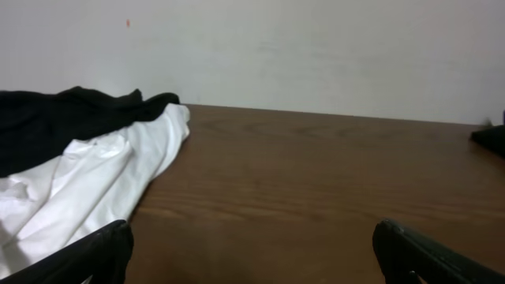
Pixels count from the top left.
Which way is the white cloth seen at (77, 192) from the gripper, left or right?
A. right
B. left
=> B
What's the along-axis gap between the gripper tips and the black garment seen at (44, 119)?
A. 32.2 inches
B. 11.3 inches
C. 19.1 inches
D. 54.2 inches
=> B
Ignoring left-right and up-down, how far ahead of the fingers along the tool axis is the white cloth?
A. 0.6 inches
B. 2.8 inches
C. 6.0 inches
D. 1.3 inches
=> C
The black garment seen at (44, 119) - right of the hand or not?
A. Yes
B. No
=> B
